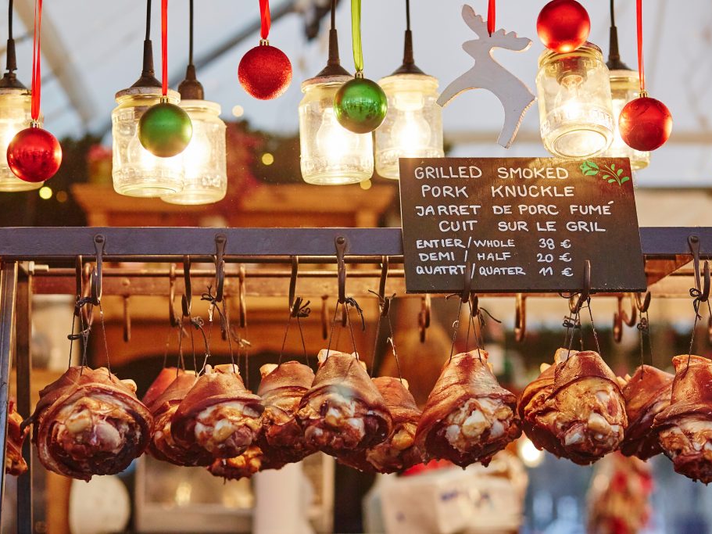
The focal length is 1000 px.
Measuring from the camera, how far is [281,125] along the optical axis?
13.3 ft

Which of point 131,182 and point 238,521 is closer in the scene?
point 131,182

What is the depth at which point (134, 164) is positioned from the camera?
2.57 m

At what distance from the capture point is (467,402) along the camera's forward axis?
231 centimetres

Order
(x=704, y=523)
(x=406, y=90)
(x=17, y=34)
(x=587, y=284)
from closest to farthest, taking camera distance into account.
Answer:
1. (x=587, y=284)
2. (x=406, y=90)
3. (x=17, y=34)
4. (x=704, y=523)

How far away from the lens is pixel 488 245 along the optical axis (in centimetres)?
232

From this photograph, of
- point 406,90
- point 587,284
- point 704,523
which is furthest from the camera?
point 704,523

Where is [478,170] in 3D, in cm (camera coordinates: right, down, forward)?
(29, -23, 239)

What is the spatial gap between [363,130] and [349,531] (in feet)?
7.88

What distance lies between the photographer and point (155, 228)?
2280mm

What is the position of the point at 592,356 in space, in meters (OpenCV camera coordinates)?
(0.57, 0.21, 2.39)

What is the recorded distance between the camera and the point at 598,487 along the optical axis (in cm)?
585

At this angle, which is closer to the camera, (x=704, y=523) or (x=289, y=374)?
(x=289, y=374)

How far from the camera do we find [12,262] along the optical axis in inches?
90.3

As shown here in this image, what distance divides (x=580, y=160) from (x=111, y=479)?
2.55m

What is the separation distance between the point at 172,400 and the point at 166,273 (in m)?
0.50

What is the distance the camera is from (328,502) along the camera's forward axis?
166 inches

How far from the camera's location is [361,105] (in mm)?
2289

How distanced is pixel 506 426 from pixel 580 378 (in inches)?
8.3

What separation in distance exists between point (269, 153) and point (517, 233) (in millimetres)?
1779

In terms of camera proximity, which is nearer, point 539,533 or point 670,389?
point 670,389

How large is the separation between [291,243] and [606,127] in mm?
849

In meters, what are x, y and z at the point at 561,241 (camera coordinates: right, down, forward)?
(0.48, -0.06, 2.33)
